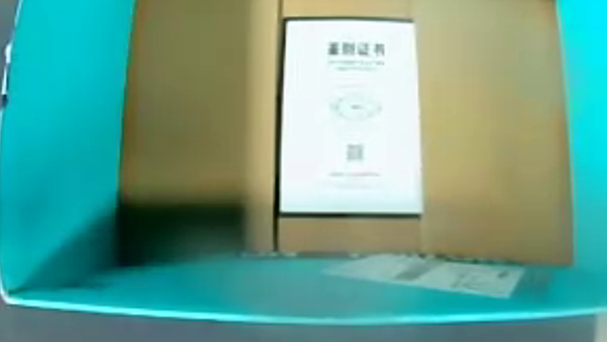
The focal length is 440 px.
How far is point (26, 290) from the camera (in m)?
0.207
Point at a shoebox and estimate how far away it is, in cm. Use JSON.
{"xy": [57, 89], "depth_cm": 24.0}
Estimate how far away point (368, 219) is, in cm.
34.5
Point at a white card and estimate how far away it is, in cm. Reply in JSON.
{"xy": [351, 118], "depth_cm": 34.5}
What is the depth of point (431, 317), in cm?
18.9
